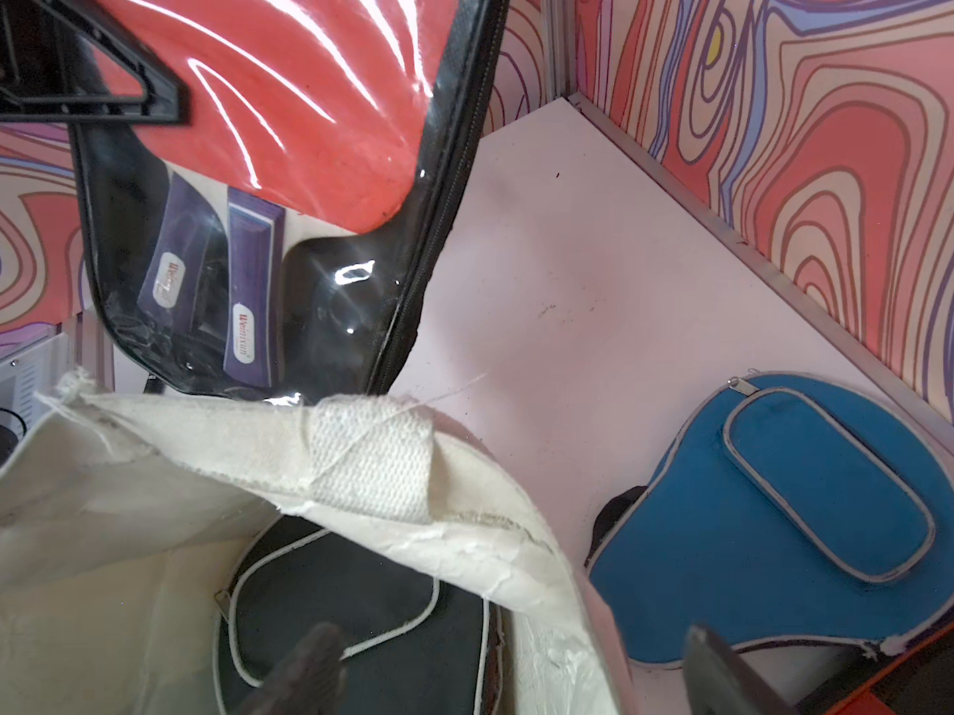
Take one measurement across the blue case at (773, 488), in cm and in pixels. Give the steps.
Real size: about 19.9 cm
Edges: (768, 374), (782, 642)
Apparent size = sqrt((782 - 768)^2 + (642 - 374)^2) = 268 px
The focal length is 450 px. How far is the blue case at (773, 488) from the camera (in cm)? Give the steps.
Distance = focal length * real size / apparent size = 450 * 19.9 / 268 = 33.4 cm
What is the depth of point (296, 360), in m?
0.249
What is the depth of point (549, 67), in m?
0.674
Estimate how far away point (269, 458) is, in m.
0.146
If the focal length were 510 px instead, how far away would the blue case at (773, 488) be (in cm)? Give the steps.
Distance = focal length * real size / apparent size = 510 * 19.9 / 268 = 37.9 cm
